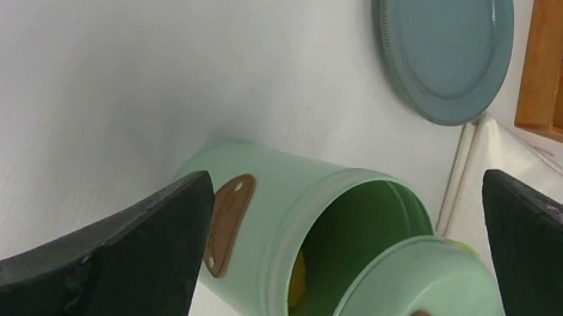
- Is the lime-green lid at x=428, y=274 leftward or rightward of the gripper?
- right
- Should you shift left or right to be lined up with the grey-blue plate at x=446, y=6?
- right
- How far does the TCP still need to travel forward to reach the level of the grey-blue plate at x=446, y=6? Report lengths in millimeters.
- about 322 mm
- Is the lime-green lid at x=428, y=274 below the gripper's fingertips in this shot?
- yes
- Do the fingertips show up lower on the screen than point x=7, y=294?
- no
